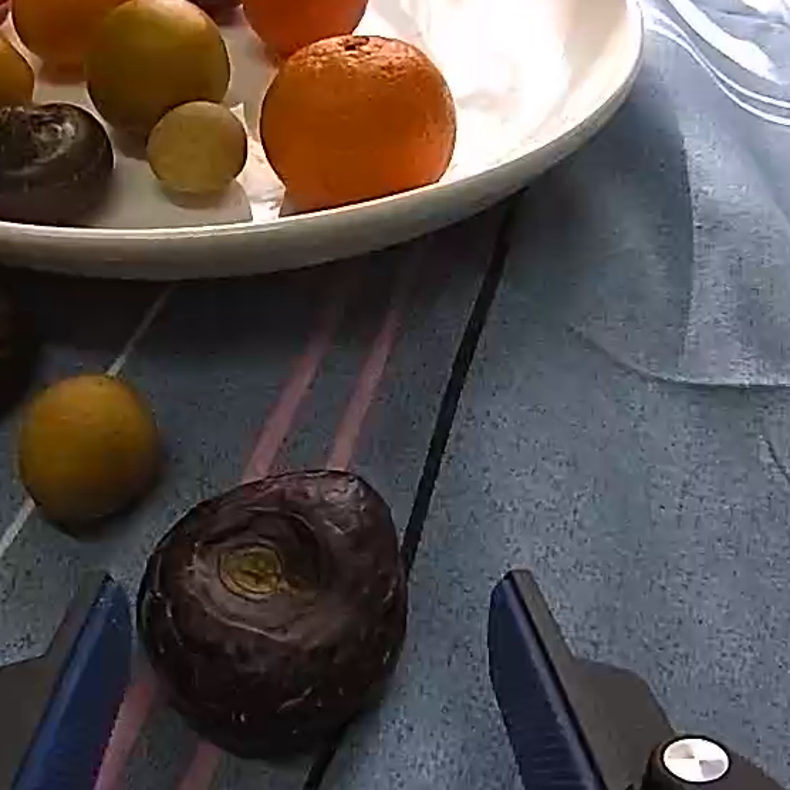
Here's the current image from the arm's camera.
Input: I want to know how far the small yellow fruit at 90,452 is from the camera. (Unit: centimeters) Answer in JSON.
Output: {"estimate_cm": 14.9}
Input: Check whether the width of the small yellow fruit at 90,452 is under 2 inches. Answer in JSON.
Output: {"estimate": true}
